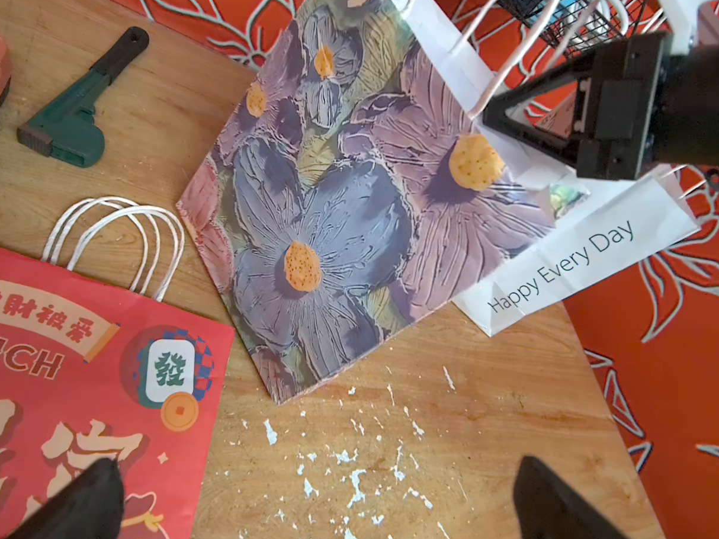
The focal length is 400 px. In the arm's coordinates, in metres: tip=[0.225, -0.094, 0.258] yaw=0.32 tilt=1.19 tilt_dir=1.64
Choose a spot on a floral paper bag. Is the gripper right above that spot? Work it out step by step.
Floral paper bag: at (353, 207)
Spot straight below the gripper: (129, 536)
Gap right in the picture ≈ 0.067 m
Gap up in the picture ≈ 0.164 m
Picture right, in the arm's axes = (cos(yaw), sin(yaw)) = (cos(0.32), sin(0.32)) = (0.949, 0.315)
Picture up, in the arm's axes = (-sin(yaw), cos(yaw)) = (-0.315, 0.949)
Move = gap right · picture right + gap up · picture up = 0.067 · (0.949, 0.315) + 0.164 · (-0.315, 0.949) = (0.012, 0.177) m
Goal = tip + move = (0.225, -0.094) + (0.012, 0.177) = (0.237, 0.083) m
Distance to move = √(0.012² + 0.177²) = 0.177 m
Lined up (within 0.02 m)? 0.177 ≥ 0.02, so no
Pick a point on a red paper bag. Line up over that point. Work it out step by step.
Red paper bag: at (29, 372)
Spot straight below the gripper: (129, 536)
Gap right in the picture ≈ -0.087 m
Gap up in the picture ≈ 0.085 m
Picture right, in the arm's axes = (cos(yaw), sin(yaw)) = (cos(0.32), sin(0.32)) = (0.949, 0.315)
Picture up, in the arm's axes = (-sin(yaw), cos(yaw)) = (-0.315, 0.949)
Move = gap right · picture right + gap up · picture up = -0.087 · (0.949, 0.315) + 0.085 · (-0.315, 0.949) = (-0.109, 0.053) m
Goal = tip + move = (0.225, -0.094) + (-0.109, 0.053) = (0.116, -0.041) m
Distance to move = √((-0.109)² + 0.053²) = 0.121 m
Already lined up (within 0.02 m)? 0.121 ≥ 0.02, so no
